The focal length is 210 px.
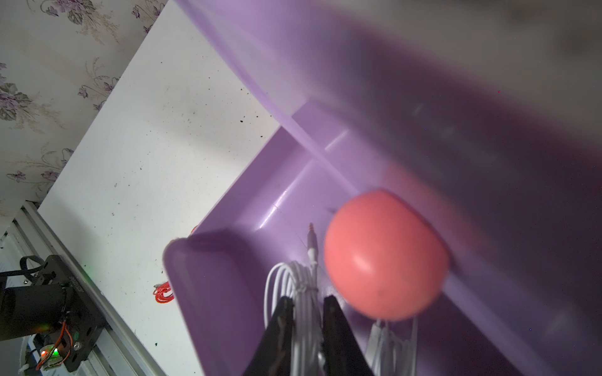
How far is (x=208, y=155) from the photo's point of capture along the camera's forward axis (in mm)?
333

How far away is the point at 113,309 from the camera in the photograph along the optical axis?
0.311 meters

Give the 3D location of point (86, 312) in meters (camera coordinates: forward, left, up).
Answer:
(0.307, 0.317, -0.171)

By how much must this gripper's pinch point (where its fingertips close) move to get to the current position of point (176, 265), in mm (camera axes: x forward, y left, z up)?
(46, 85, 1)

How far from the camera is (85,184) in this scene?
42.2cm

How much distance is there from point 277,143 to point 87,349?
401 mm

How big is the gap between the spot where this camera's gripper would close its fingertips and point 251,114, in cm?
29.0

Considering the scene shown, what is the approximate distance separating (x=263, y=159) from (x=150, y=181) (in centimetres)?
30.6

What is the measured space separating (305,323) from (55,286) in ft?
1.513

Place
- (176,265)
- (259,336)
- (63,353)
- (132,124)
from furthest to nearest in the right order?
(132,124)
(63,353)
(176,265)
(259,336)

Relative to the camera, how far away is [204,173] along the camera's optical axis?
1.065ft

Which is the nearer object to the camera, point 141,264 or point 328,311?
point 328,311

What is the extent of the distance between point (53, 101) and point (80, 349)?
0.485m

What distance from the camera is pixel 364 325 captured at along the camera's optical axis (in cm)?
15.1

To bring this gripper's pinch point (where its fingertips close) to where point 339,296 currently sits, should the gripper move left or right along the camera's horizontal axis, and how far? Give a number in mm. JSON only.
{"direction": "right", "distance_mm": 26}

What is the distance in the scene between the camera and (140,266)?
0.315 meters

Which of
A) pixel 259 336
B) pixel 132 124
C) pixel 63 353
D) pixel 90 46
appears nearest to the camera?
pixel 259 336

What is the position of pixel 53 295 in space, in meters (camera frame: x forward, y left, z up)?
(0.314, 0.371, -0.151)

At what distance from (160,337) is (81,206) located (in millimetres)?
313

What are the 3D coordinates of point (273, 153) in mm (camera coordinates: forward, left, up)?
(160, 22, 23)

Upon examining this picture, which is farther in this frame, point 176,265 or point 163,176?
point 163,176

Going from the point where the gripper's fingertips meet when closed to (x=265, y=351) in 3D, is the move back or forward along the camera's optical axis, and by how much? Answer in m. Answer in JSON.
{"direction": "back", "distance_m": 0.031}

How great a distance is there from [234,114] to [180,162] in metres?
0.119

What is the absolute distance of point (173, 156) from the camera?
359 mm

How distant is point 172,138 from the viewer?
1.226ft

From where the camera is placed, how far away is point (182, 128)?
372 mm

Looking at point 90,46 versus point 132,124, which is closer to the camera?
point 132,124
